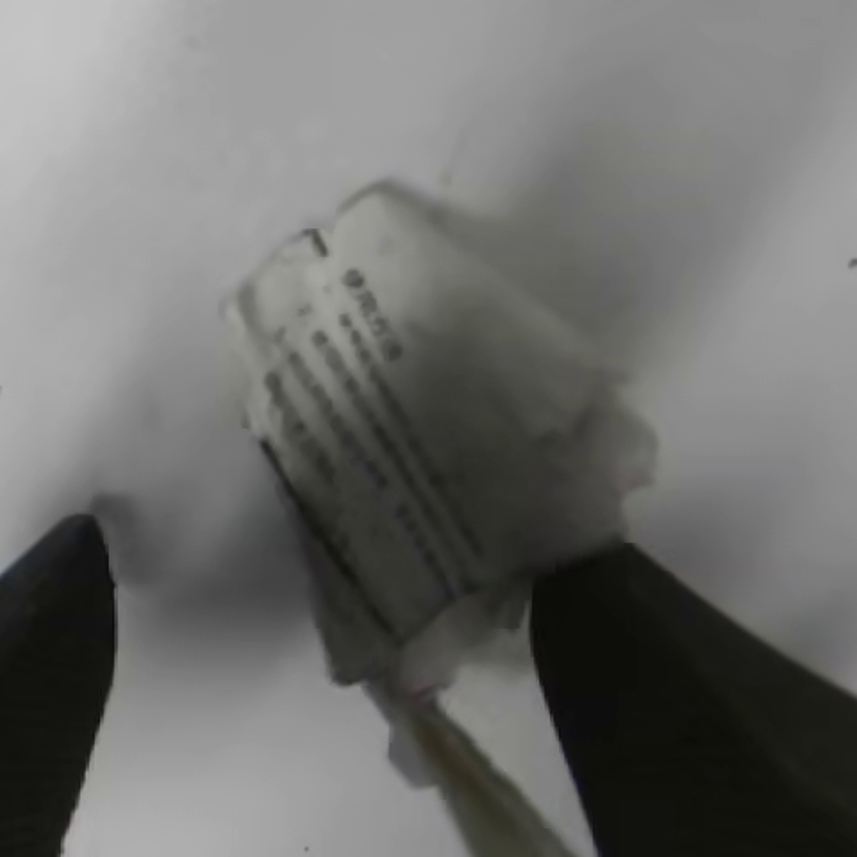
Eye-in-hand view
The gripper's vertical error to the waste paper seen at column 422, row 431, expressed in its own frame, is 30 millimeters up.
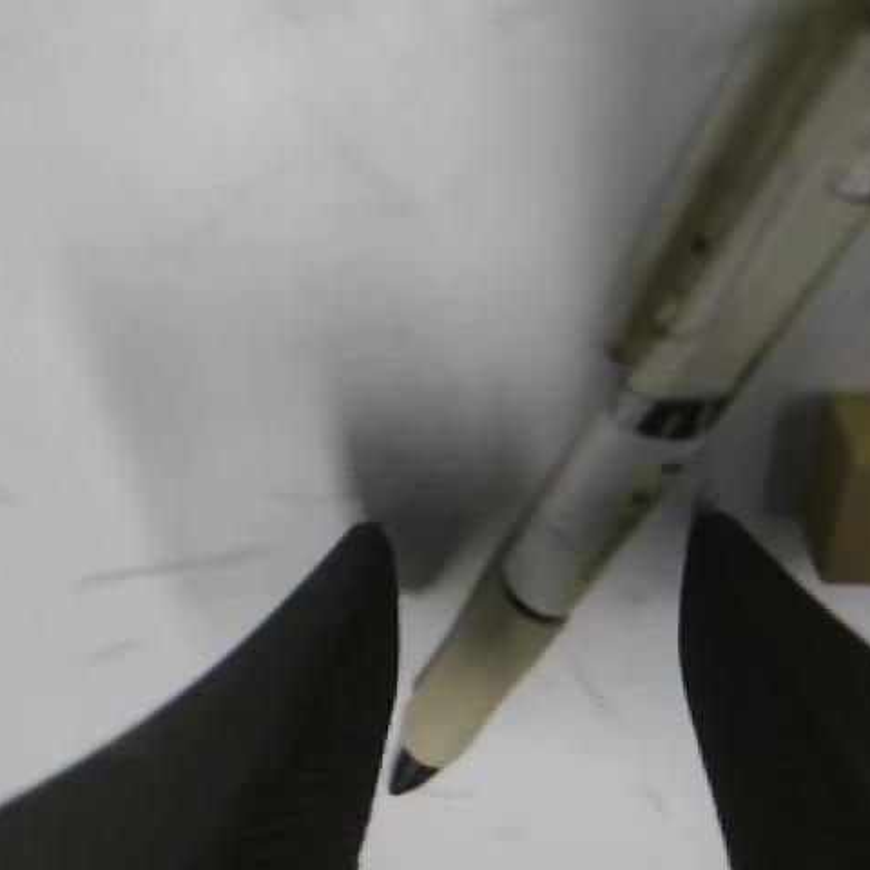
The gripper's vertical error to the pen seen at column 762, row 200, expressed in its own frame, is 55 millimeters up.
